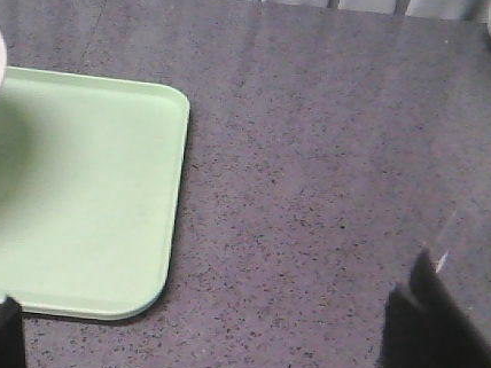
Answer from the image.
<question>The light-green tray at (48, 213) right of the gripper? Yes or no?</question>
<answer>no</answer>
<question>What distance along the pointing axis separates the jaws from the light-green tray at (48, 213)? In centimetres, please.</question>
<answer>27.0 centimetres</answer>
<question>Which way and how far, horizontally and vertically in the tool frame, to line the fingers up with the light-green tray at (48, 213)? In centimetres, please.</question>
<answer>10.3 centimetres to the left, 8.8 centimetres down</answer>
